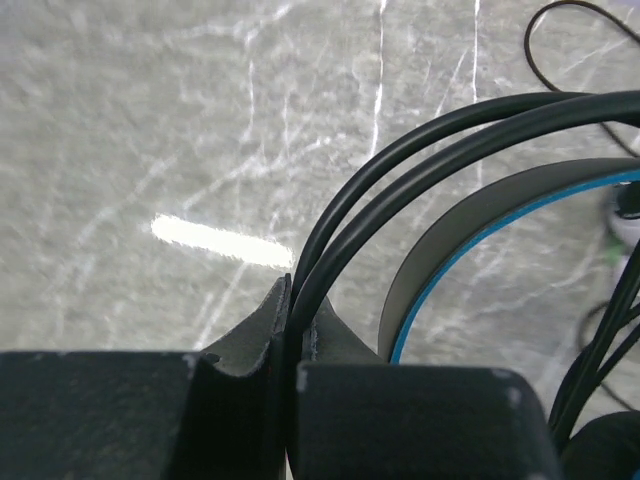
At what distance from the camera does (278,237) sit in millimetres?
369

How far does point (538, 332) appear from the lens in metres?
0.373

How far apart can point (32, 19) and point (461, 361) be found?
1.739ft

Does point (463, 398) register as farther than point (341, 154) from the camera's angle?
No

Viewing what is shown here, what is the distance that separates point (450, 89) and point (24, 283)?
1.470ft

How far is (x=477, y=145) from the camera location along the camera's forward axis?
0.088 metres

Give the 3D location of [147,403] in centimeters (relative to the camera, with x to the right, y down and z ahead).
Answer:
(-1.4, 1.3, 3.1)

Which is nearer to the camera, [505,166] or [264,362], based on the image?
[264,362]

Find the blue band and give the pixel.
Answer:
(470, 240)

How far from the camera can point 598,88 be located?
1.340 feet

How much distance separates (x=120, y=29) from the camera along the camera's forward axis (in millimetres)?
385

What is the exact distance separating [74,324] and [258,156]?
0.744ft

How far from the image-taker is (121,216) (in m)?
0.362

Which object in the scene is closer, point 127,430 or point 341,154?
point 127,430

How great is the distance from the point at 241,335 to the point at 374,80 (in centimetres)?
36.4

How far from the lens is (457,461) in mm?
29

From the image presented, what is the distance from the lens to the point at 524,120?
0.283 feet

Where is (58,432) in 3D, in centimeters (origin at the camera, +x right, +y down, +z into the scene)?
(-2.0, 1.5, 3.0)
